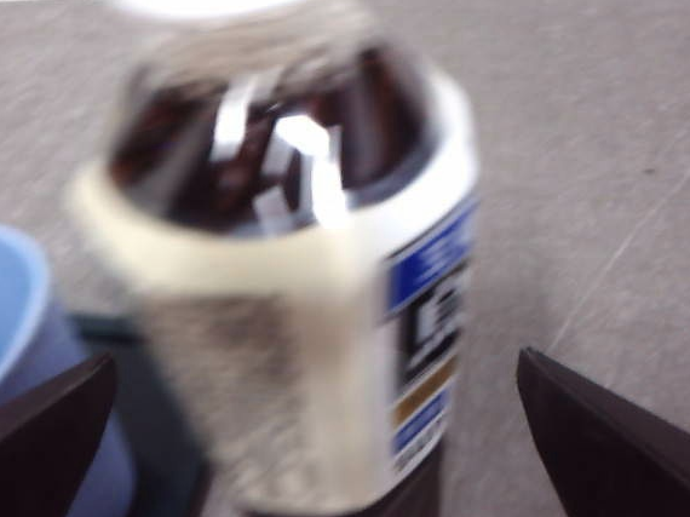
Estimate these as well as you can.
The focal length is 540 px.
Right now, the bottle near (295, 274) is 6 cm from the gripper tips.
